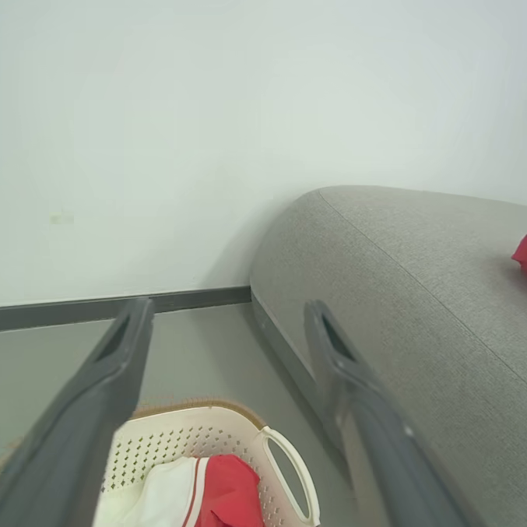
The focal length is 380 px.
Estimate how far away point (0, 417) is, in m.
0.505
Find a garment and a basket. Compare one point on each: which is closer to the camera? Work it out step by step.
Garment: at (194, 514), depth ~ 40.8 cm
Basket: at (204, 429), depth ~ 48.6 cm
Depths: 40.8 < 48.6
Closer to the camera: garment
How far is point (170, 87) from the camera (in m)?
0.474
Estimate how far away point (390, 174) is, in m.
0.741
